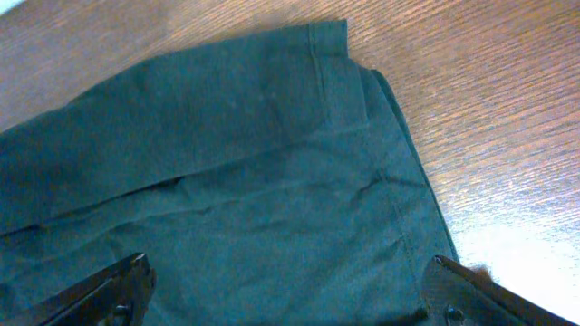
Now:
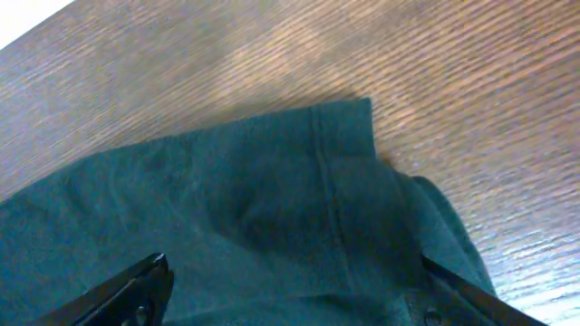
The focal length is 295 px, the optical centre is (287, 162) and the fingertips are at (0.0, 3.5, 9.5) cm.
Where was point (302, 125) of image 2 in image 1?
[302, 36]
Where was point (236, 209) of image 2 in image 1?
[261, 84]
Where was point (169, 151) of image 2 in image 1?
[213, 52]
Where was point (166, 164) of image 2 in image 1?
[211, 60]
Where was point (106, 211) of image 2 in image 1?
[166, 94]
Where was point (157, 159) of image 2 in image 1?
[203, 59]
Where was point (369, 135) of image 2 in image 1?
[344, 44]
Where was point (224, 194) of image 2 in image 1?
[253, 76]
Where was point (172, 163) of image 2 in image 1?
[216, 59]
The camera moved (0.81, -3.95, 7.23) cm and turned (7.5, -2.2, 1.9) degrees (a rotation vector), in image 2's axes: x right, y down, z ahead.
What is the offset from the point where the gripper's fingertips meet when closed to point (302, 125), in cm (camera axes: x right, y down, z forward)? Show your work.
Match in image 1: (302, 36)
Lens distortion: small
Without the rotation = (302, 36) rotated by (-7.5, 2.2, -1.9) degrees = (309, 79)
Parallax in y = 79 − 125 = -46 px
Pixels from centre = 79 − 162 = -83 px
Depth = (focal length × move down − pixels from centre × move ahead) / parallax = (295 × (-3.95) − (-83) × 7.23) / (-46) = (-1165.25 − (-600.09)) / (-46) = -565.16 / (-46) = 12.3 cm
Right of the camera = (x − centre x) × depth / focal length = (302 − 287) × 12.3 / 295 = 0.6 cm
Down from the camera = (y − centre y) × depth / focal length = (125 − 162) × 12.3 / 295 = -1.5 cm
Offset = (right, down, depth) − fingertips = (0.6, -1.5, 12.3) − (0.0, 3.5, 9.5) = (0.6, -5.0, 2.8) cm
Between the fingers? no
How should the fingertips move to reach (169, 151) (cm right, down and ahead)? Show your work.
Match in image 1: (213, 52)
Lens distortion: small
Without the rotation = (213, 52) rotated by (-7.5, 2.2, -1.9) degrees = (225, 97)
Parallax in x = 225 − 169 = 56 px
Pixels from centre = 225 − 287 = -62 px
Depth = (focal length × move right − pixels from centre × move ahead) / parallax = (295 × 0.81 − (-62) × 7.23) / 56 = (238.95 − (-448.26)) / 56 = 687.21 / 56 = 12.3 cm
Right of the camera = (x − centre x) × depth / focal length = (169 − 287) × 12.3 / 295 = -4.9 cm
Down from the camera = (y − centre y) × depth / focal length = (151 − 162) × 12.3 / 295 = -0.5 cm
Offset = (right, down, depth) − fingertips = (-4.9, -0.5, 12.3) − (0.0, 3.5, 9.5) = (-4.9, -4.0, 2.8) cm
Between the fingers? no
